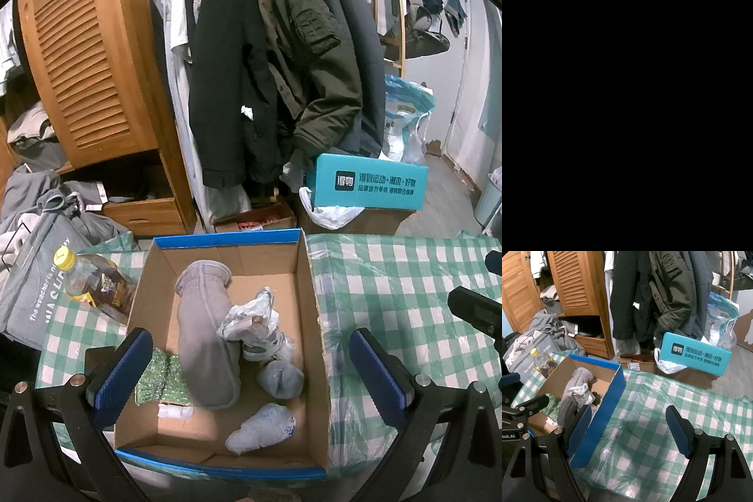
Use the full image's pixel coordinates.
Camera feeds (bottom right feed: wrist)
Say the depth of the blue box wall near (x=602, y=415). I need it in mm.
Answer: 290
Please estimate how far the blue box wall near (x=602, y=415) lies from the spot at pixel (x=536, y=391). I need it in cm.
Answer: 39.8
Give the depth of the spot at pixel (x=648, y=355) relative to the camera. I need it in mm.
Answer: 848
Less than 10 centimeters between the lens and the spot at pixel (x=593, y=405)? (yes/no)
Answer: No
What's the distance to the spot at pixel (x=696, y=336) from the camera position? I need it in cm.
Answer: 45.7
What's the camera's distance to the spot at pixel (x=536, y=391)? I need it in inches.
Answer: 17.5
